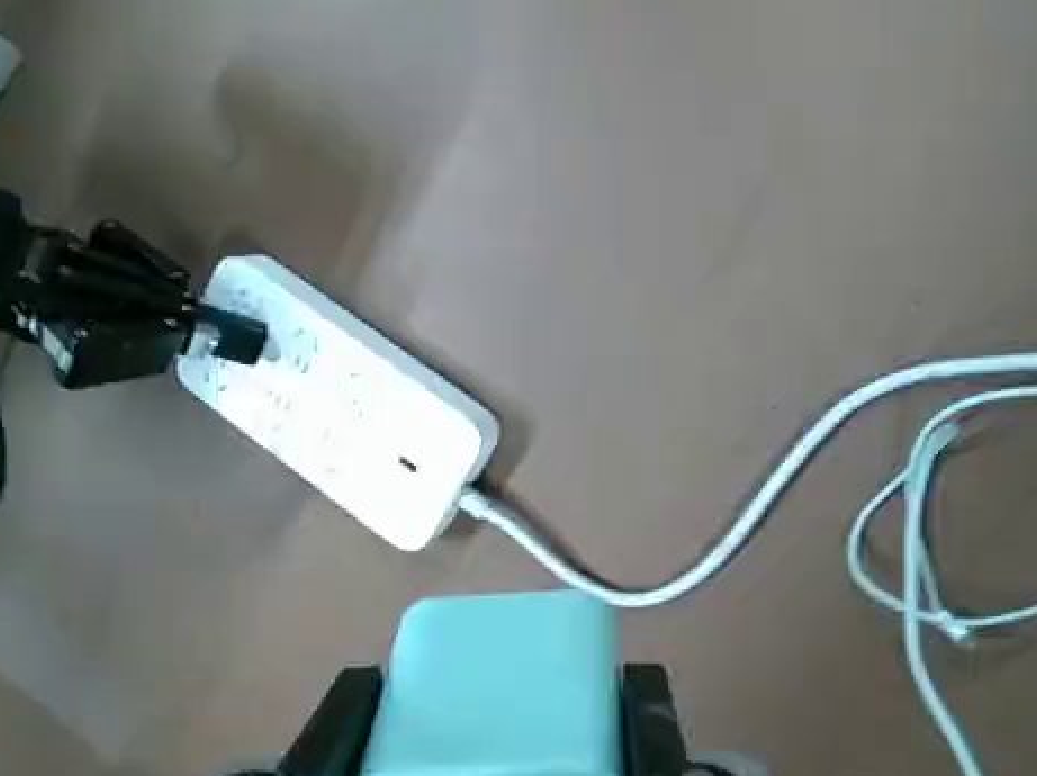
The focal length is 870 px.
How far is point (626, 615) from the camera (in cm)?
47.4
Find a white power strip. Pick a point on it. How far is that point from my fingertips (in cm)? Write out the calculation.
Where the fingertips would meet: pixel (506, 700), depth ≈ 15.6 cm
White power strip: pixel (374, 426), depth ≈ 46.7 cm
Ahead = object depth − fingertip depth = 46.7 − 15.6 = 31.1 cm
Right of the fingertips ≈ -8.8 cm
Down from the fingertips ≈ -3.8 cm
Straight-line distance = √(ahead² + right² + down²) = √(31.1² + (-8.8)² + (-3.8)²) = 32.5 cm
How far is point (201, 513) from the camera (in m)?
0.55
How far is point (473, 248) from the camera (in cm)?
46.1
